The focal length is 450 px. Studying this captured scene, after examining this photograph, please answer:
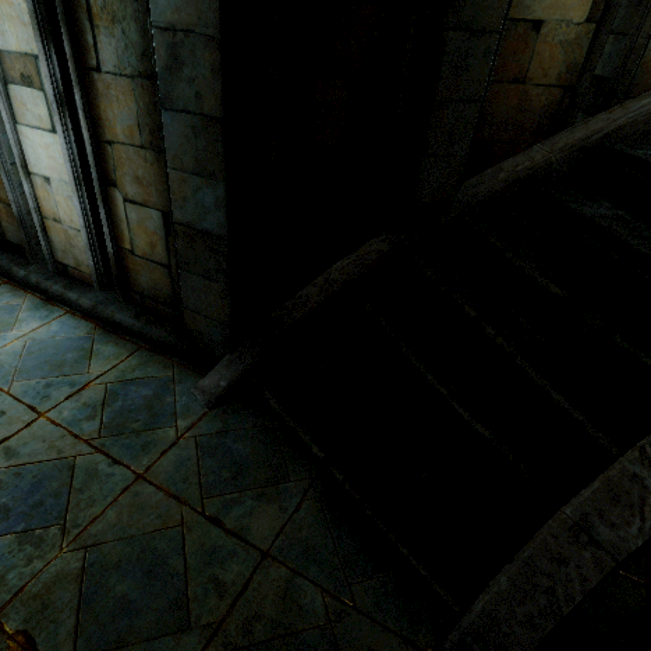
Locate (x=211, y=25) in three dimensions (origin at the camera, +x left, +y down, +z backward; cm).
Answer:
(58, -151, -223)

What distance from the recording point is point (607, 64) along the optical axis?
3529 millimetres

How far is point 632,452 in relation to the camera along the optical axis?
1954 mm

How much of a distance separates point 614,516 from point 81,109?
12.9ft

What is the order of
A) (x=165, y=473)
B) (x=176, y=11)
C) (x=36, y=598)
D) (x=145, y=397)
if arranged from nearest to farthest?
(x=36, y=598) → (x=176, y=11) → (x=165, y=473) → (x=145, y=397)

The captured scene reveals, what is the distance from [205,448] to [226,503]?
0.45 m

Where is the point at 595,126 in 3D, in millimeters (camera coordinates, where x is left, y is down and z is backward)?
(-1919, -1422, -3311)

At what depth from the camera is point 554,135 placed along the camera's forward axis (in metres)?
3.49

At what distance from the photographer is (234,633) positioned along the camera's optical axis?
2099 mm

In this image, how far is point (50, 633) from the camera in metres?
2.01

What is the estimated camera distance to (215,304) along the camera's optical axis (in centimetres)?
323

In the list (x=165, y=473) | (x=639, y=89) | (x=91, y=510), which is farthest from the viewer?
(x=639, y=89)

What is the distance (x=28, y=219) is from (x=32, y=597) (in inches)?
136

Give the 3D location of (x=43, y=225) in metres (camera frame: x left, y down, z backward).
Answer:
(2.66, -0.94, -4.08)

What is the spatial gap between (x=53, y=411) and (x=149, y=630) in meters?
1.71

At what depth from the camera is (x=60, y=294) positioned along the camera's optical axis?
4.06 m

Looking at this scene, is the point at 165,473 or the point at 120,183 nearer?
the point at 165,473

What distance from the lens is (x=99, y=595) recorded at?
7.08ft

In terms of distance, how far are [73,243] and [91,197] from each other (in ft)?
1.98

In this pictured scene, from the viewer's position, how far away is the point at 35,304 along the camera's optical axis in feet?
13.4

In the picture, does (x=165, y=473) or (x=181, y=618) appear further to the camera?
(x=165, y=473)

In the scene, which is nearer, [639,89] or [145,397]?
[145,397]

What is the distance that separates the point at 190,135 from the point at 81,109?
1.14 m
